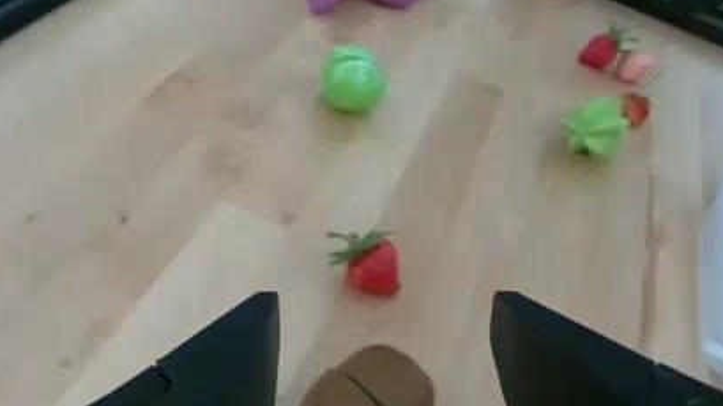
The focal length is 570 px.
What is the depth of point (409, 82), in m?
0.493
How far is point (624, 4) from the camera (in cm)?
69.0
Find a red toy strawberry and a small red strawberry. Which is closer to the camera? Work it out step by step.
Red toy strawberry: at (366, 255), depth ~ 33.8 cm
Small red strawberry: at (639, 105), depth ~ 52.2 cm
Depths: 33.8 < 52.2
Answer: red toy strawberry
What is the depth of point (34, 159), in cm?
35.2
